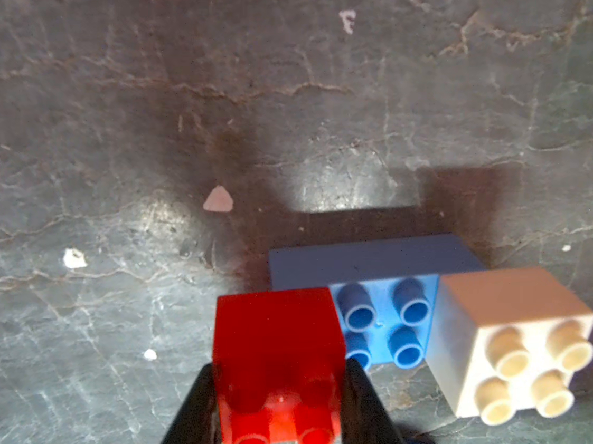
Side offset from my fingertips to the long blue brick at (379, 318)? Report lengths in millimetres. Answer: 29 millimetres right
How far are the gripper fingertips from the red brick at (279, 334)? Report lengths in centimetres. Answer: 2 centimetres
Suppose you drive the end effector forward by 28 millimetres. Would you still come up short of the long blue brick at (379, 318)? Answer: no
